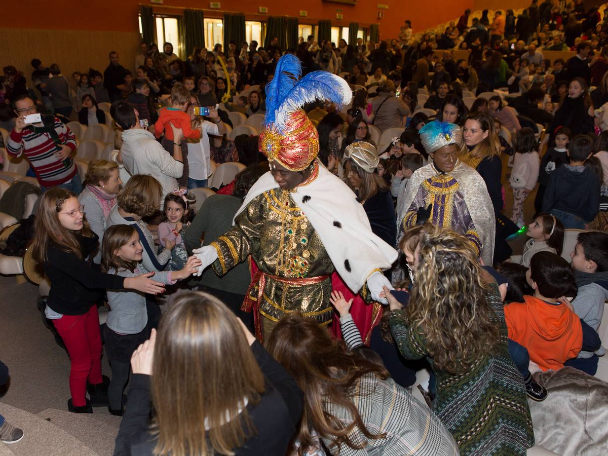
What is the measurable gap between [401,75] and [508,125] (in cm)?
554

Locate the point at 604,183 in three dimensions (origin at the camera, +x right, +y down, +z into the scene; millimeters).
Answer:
(2816, -420, 4928)

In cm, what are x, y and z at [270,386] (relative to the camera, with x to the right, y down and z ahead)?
(-9, 43, 139)

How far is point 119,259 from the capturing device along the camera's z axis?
284cm

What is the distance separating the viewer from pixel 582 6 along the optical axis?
18983 mm

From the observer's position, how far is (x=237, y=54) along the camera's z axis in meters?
14.4

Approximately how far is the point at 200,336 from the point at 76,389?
216 cm

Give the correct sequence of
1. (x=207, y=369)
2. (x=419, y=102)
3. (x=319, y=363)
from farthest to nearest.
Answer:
(x=419, y=102) > (x=319, y=363) > (x=207, y=369)

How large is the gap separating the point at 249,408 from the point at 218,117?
4.46 meters

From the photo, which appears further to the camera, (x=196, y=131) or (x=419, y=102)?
(x=419, y=102)

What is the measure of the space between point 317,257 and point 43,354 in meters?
2.39

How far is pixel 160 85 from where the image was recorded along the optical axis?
10.8 metres

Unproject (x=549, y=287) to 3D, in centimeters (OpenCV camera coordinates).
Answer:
(117, 28, 250)

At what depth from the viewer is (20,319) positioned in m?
4.17

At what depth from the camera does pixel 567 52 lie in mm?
15026

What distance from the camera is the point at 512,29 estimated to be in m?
18.6

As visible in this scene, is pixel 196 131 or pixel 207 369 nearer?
pixel 207 369

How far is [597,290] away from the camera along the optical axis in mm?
2877

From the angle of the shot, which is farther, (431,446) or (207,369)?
(431,446)

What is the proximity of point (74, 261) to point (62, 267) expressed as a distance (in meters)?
0.07

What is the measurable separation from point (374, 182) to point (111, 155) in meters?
2.76

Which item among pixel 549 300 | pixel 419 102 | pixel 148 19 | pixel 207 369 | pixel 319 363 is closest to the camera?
pixel 207 369

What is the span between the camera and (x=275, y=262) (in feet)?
8.53
